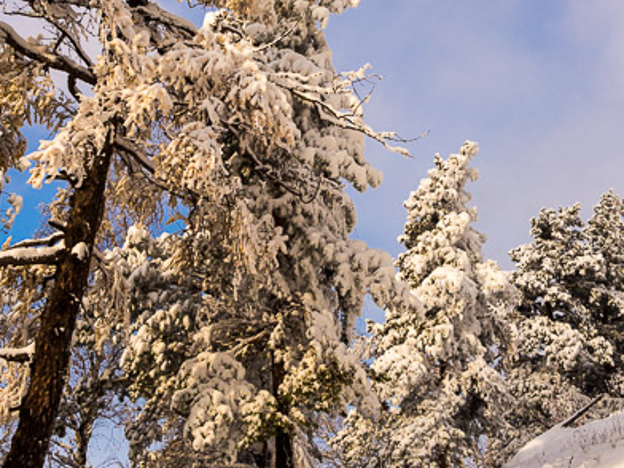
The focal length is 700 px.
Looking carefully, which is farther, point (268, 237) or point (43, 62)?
point (268, 237)

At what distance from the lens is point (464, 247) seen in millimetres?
23804

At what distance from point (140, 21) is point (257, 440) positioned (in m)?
6.96

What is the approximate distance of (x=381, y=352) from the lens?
24.5 metres

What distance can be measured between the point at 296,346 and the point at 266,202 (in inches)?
101

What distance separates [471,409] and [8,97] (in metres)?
19.5

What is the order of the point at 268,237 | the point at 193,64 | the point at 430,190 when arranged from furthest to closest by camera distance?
the point at 430,190, the point at 268,237, the point at 193,64

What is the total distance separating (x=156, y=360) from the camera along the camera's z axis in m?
14.7

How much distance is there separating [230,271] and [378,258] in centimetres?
287

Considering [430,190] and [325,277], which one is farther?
[430,190]

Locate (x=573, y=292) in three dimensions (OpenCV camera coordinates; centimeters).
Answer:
(1130, 241, 3050)

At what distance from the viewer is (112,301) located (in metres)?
9.83

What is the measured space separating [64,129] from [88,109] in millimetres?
408

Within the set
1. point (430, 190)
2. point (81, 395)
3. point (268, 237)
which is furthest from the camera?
point (430, 190)

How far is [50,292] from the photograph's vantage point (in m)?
8.81

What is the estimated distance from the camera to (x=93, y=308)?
32.5 ft

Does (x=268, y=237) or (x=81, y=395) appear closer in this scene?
(x=268, y=237)

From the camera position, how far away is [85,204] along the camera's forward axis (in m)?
8.96

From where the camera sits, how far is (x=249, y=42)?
9132mm

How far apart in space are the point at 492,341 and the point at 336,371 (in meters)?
14.1

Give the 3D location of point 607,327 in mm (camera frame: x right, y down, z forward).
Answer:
(12285, 3769, 29544)

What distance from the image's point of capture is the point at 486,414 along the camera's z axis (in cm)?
2382

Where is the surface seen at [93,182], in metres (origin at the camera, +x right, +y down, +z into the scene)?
(-2.81, -0.69, 8.96)
